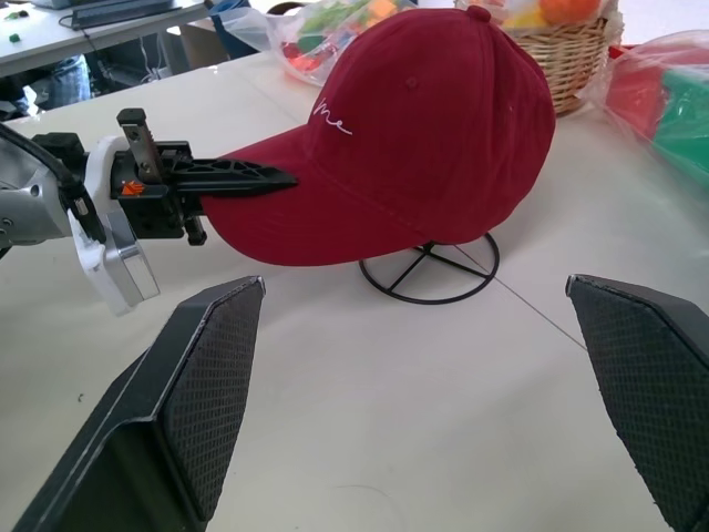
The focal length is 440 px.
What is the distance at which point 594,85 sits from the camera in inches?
19.86

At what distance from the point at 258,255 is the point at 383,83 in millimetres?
136

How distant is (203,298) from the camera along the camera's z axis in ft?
0.274

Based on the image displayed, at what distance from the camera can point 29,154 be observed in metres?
0.247

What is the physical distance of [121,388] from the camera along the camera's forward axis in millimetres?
62

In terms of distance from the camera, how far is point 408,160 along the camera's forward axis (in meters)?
0.283

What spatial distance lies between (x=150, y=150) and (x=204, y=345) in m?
0.217

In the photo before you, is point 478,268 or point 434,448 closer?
point 434,448

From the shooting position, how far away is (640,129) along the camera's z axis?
1.466 feet

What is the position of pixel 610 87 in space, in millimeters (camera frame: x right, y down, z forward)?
(287, -195, 480)

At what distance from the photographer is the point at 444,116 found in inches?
10.87

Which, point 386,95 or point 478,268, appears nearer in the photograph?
point 386,95

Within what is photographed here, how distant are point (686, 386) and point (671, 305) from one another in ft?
0.049

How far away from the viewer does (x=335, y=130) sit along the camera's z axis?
27.9cm

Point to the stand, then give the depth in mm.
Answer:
[433,268], 381 mm

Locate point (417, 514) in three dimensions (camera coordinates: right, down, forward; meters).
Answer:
(0.037, 0.139, 0.240)

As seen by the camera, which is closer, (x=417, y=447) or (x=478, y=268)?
(x=417, y=447)

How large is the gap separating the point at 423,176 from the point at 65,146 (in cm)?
22.0
